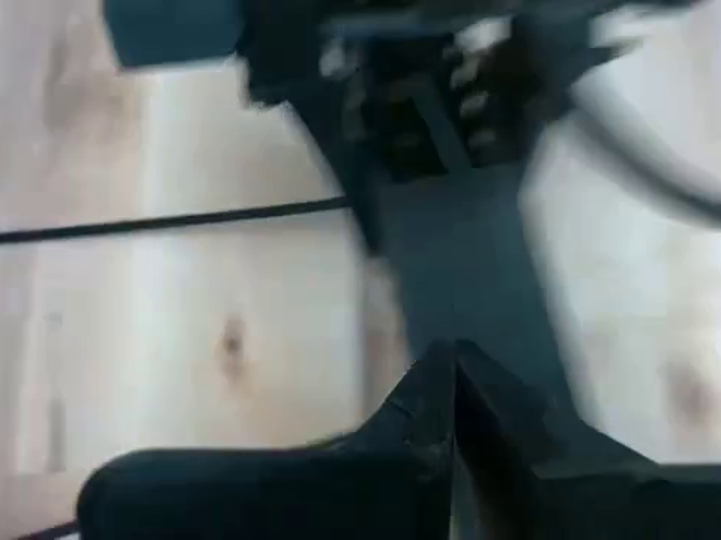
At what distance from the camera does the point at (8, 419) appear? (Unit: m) 0.202
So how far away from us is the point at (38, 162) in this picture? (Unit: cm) 22.4
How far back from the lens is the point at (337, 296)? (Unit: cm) 20.6
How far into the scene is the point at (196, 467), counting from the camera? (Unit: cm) 3.5
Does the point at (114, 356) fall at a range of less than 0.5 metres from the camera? yes
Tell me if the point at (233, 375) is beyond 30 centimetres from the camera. no
